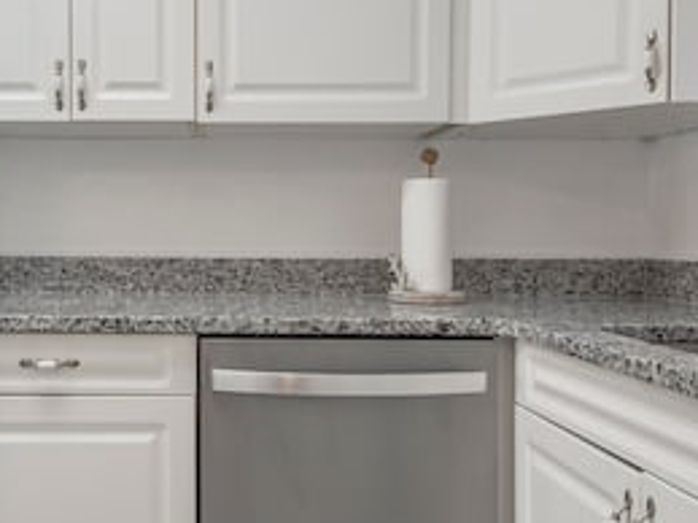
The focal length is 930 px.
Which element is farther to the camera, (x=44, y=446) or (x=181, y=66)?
(x=181, y=66)

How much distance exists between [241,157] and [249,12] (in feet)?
1.42

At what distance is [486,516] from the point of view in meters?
1.84

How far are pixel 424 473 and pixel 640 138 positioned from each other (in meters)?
1.17

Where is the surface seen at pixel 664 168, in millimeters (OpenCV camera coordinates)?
(766, -232, 2476)

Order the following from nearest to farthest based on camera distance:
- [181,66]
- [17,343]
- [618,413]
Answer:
[618,413] → [17,343] → [181,66]

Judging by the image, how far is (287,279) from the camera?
7.82 ft

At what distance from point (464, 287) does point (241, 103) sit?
2.53 ft

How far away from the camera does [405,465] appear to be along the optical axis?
5.95 ft

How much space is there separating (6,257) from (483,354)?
1.23 metres

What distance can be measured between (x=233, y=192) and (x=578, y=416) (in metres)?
1.13

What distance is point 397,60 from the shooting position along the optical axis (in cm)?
212

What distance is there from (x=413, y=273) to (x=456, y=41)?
0.53 metres

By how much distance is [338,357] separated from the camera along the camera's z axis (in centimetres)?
179

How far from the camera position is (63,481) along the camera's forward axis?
174 cm

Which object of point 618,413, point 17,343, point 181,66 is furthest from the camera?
point 181,66

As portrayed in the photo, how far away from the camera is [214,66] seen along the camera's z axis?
2.05 metres

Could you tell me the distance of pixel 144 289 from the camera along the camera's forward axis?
7.59 ft

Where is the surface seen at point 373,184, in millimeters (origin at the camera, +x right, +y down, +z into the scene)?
(54, -198, 2432)

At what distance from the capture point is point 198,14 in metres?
2.05

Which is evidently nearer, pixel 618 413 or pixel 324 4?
pixel 618 413

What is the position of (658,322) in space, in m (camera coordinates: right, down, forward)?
(0.56, 0.11, 1.84)
